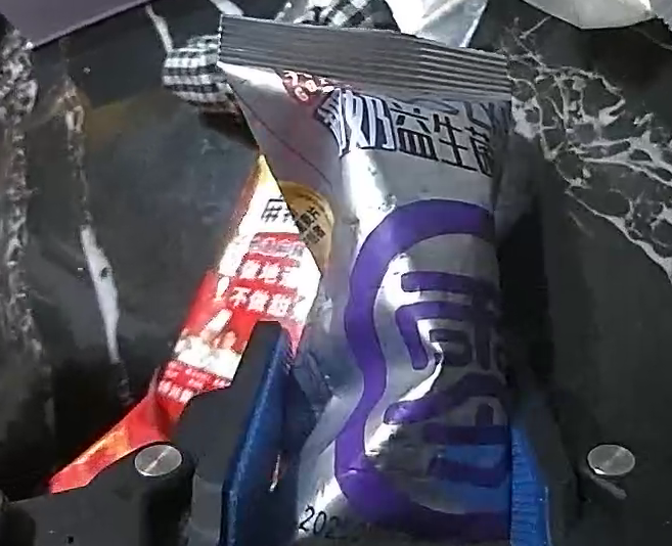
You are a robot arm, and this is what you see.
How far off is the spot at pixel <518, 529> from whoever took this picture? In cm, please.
About 8.1 centimeters.
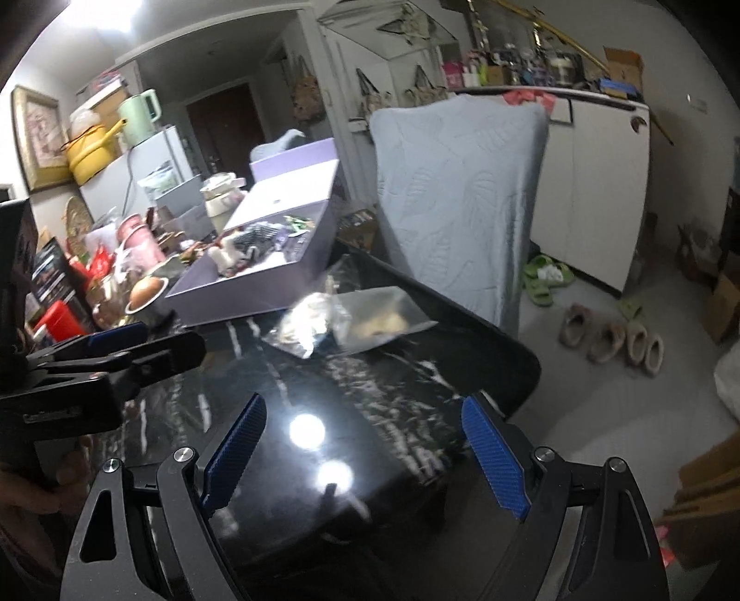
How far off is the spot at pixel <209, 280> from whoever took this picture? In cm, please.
About 44.0 centimeters.
